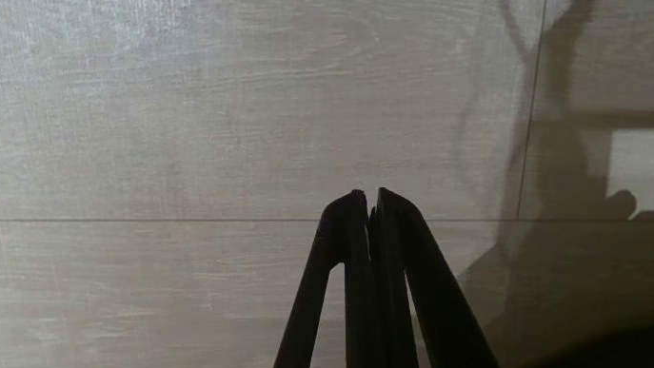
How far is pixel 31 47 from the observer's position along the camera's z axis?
44.9cm

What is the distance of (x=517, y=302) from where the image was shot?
1.695 feet

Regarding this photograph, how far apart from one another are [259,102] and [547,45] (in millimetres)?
209

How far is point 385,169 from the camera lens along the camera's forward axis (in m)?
0.48

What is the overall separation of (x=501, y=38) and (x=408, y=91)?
0.239 ft

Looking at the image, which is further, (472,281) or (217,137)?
(472,281)

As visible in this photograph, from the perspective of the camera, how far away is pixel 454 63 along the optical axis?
45.3 centimetres

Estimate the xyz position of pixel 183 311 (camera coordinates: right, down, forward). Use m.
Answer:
(-0.122, 0.108, 0.520)

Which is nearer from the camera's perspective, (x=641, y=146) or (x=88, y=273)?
(x=641, y=146)

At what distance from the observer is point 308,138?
18.53 inches

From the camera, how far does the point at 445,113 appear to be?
46.5cm

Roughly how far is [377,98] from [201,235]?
175 mm

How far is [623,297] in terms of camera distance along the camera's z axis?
1.687ft

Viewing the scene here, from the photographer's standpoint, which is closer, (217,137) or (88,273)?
(217,137)

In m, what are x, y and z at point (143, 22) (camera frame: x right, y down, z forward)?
(-0.129, -0.113, 0.444)

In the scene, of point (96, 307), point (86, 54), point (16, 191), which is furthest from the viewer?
point (96, 307)

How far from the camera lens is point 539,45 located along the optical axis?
0.45m

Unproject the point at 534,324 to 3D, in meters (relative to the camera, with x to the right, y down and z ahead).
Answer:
(0.177, 0.120, 0.524)

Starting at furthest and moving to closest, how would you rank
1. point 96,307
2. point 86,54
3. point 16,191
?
point 96,307 → point 16,191 → point 86,54

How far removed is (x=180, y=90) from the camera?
1.506ft

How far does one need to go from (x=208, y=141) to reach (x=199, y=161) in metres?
0.02

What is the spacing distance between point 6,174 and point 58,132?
58mm

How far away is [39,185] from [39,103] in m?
0.07
